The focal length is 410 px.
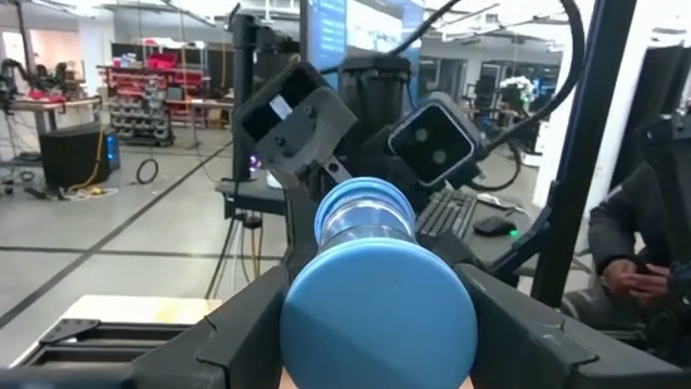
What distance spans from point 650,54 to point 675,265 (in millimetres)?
3977

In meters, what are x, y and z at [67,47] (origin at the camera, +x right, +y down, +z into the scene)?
(-3.139, -1.659, 4.518)

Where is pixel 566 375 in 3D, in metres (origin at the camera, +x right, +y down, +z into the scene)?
(0.034, 0.028, 0.062)

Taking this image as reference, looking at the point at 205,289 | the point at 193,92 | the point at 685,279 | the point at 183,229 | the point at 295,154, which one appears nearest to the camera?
the point at 295,154

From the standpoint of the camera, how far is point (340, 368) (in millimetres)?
86

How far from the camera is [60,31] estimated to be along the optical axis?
4471mm

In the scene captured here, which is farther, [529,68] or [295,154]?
[529,68]

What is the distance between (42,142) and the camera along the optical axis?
3516mm

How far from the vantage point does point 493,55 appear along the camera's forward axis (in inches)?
187.27

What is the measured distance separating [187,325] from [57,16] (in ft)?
17.28

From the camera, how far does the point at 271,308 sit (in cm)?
8.1

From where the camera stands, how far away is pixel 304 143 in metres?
0.23

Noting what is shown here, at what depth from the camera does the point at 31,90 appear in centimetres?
406.7

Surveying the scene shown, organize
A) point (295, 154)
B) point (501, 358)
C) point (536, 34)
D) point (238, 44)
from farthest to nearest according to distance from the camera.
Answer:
1. point (536, 34)
2. point (238, 44)
3. point (295, 154)
4. point (501, 358)

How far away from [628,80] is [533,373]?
4427mm

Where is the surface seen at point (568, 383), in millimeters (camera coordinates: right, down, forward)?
(34, 29, 61)

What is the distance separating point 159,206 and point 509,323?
12.813ft

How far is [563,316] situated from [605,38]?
1.796 ft

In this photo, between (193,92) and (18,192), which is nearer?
(18,192)

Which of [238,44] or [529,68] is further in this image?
[529,68]

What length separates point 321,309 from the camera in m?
0.08

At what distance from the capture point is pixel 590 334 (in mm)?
68

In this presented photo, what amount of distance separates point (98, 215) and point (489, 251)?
3.38 meters
